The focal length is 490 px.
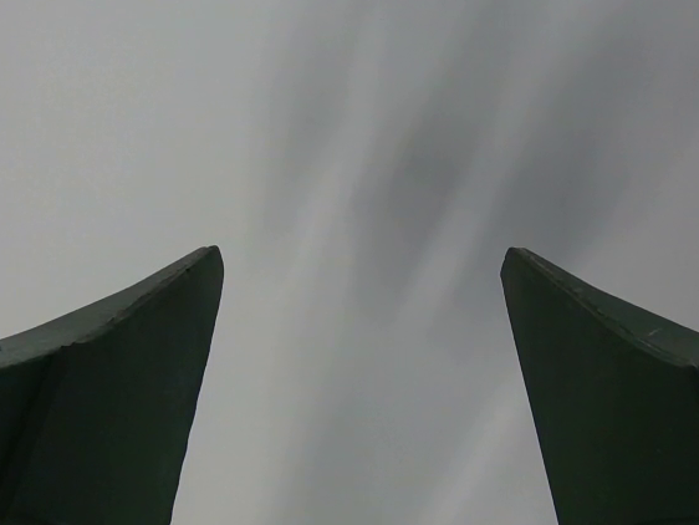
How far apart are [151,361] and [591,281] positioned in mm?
175

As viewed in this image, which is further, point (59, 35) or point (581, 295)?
point (59, 35)

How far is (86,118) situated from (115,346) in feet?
0.780

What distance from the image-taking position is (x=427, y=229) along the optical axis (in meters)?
0.221

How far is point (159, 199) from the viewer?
263 millimetres

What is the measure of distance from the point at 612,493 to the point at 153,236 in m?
0.243

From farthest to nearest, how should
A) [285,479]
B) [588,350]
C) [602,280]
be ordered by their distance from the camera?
[285,479] > [602,280] > [588,350]

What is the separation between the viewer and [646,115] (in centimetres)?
18.8

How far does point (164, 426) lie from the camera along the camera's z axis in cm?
10.8

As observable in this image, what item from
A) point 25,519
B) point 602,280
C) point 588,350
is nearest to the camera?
point 25,519

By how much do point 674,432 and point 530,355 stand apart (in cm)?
5.7

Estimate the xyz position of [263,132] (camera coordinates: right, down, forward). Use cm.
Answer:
(-4.3, -6.5, 24.2)

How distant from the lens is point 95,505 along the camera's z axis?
8.2 centimetres

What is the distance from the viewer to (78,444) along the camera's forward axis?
7.6 cm

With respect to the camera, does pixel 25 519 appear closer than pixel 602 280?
Yes

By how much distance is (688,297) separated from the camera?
7.48 inches

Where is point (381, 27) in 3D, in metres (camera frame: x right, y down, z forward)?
(0.015, -0.107, 0.218)

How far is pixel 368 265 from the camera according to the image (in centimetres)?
23.1

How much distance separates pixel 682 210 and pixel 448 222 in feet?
0.303

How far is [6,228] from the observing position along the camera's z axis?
30.2 cm

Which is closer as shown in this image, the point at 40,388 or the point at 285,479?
the point at 40,388

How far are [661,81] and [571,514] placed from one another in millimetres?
168

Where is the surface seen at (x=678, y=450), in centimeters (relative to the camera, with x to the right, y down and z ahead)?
(4.7, 2.7, 6.8)
